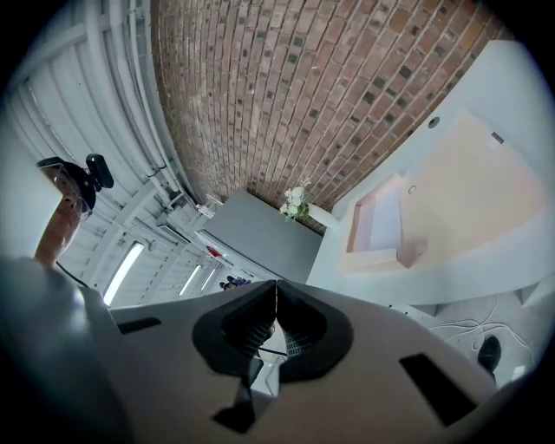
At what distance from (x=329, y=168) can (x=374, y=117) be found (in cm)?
35.6

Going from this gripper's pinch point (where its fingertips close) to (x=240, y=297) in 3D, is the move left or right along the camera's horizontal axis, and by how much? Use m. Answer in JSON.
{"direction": "left", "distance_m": 0.018}

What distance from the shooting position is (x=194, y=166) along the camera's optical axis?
1.37 m

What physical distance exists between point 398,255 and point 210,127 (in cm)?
124.5

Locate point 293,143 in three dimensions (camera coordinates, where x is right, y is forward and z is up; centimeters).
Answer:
(8.4, 68.0, 42.9)

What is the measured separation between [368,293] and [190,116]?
149.6 cm

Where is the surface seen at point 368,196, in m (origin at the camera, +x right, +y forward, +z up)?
(0.350, 0.453, 0.090)

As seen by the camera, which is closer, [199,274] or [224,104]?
[224,104]

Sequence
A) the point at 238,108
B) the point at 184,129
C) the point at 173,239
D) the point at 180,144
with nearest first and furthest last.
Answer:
the point at 238,108
the point at 184,129
the point at 180,144
the point at 173,239

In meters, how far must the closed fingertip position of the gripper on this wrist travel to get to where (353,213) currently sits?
0.46

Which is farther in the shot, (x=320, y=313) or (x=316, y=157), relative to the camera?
(x=316, y=157)

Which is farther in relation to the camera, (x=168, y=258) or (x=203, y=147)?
(x=168, y=258)

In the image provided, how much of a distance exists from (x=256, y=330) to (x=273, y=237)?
0.98 meters

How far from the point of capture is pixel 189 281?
4173mm

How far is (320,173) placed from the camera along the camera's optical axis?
2.481 feet

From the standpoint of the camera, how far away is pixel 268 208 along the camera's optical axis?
1165 mm

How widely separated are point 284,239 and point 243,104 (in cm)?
98.4

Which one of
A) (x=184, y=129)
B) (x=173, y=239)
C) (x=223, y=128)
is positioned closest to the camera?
(x=223, y=128)

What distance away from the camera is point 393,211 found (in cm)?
33.1

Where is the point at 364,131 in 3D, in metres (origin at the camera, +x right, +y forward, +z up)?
(0.384, 0.460, 0.393)

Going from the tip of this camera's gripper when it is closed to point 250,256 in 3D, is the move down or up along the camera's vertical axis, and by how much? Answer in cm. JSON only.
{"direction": "down", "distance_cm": 21.9}

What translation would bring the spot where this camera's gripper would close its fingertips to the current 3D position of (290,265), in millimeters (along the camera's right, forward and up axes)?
(95, 875, -308)

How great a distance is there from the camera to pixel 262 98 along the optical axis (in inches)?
20.93

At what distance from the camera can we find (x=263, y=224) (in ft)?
3.54

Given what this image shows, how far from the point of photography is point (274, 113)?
1.894 feet

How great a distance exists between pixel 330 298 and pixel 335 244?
23.05 inches

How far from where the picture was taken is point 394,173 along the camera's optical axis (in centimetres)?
34.4
